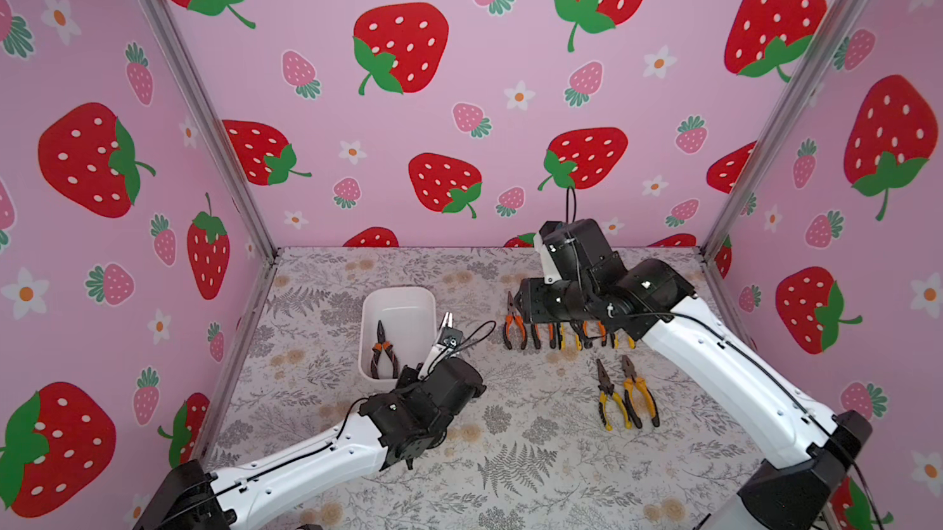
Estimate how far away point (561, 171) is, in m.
1.087
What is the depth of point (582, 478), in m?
0.862
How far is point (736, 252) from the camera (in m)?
1.168
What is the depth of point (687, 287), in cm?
50.3
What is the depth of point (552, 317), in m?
0.660
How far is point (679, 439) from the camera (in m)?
0.913
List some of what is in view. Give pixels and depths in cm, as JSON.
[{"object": "amber black combination pliers", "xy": [632, 382], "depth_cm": 97.3}]
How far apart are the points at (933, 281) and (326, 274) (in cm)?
115.8
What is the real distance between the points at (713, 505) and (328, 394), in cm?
76.8
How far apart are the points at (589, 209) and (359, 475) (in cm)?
89.1
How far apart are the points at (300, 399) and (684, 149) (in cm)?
100.8
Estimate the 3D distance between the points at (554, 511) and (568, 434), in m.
0.150
